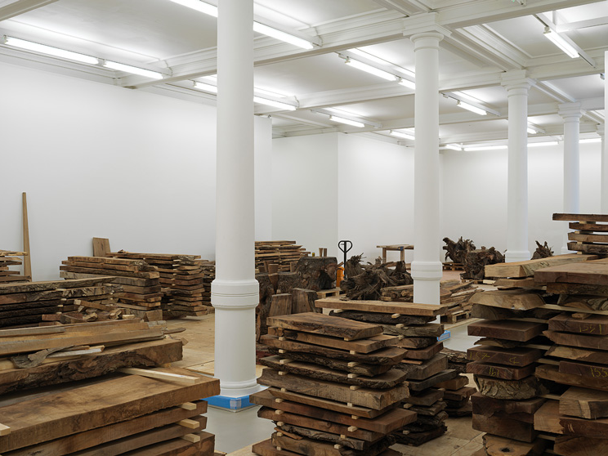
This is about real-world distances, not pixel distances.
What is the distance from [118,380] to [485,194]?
2482 centimetres

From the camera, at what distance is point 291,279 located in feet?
34.8

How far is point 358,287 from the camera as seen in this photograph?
34.6 ft

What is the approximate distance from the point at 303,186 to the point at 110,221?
30.8ft

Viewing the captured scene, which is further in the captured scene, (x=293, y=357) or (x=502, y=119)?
(x=502, y=119)

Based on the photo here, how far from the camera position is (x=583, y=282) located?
4.11 metres

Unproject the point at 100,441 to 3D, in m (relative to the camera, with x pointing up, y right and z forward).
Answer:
(-1.05, -1.00, 2.81)

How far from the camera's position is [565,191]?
594 inches

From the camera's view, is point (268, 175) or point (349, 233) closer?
point (268, 175)

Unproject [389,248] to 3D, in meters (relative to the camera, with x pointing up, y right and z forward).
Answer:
(-0.82, 3.34, 22.32)

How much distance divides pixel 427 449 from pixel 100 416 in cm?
331

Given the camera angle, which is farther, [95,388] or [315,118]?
[315,118]

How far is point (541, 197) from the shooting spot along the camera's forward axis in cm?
2428

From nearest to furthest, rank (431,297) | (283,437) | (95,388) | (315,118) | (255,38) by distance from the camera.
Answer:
1. (95,388)
2. (283,437)
3. (431,297)
4. (255,38)
5. (315,118)

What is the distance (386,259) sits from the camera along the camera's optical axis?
909 inches

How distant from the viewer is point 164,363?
12.2ft

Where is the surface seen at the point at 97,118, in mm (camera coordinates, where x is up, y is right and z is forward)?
(2435, -4604, 12733)

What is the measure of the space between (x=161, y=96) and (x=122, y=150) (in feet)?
6.25

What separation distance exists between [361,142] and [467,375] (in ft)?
50.0

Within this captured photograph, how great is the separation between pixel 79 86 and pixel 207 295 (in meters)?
5.43

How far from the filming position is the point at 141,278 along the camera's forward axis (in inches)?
412

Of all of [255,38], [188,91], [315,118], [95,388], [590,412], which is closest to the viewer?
[95,388]

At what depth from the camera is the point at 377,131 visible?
66.6ft
